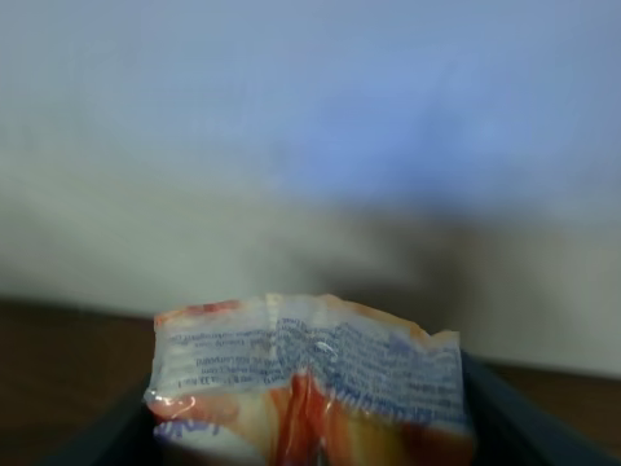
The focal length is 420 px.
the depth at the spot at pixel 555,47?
11cm

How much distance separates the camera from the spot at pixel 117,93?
15cm

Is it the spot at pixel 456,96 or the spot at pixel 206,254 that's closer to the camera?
the spot at pixel 456,96

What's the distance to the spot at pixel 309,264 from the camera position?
20cm

